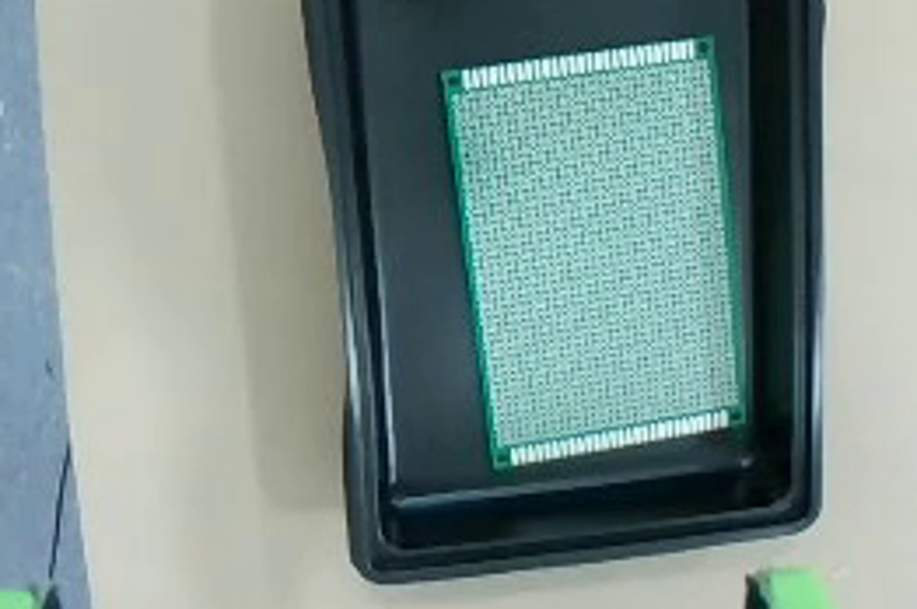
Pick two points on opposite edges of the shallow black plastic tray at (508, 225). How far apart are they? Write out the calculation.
Actual span ≈ 13.2 cm
Edge pixels: (338, 239), (816, 202)
Span in the image = √((816 - 338)² + (239 - 202)²) = 479 px
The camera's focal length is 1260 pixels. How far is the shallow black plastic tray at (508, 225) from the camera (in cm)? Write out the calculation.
Depth = focal length × actual span / span in the image = 1260 × 13.2 / 479 = 34.7 cm
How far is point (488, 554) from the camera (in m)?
0.349
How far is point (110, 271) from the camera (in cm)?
35.1
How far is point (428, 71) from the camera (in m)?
0.346
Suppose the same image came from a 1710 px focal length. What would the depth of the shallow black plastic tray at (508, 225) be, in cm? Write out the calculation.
Depth = focal length × actual span / span in the image = 1710 × 13.2 / 479 = 47.1 cm
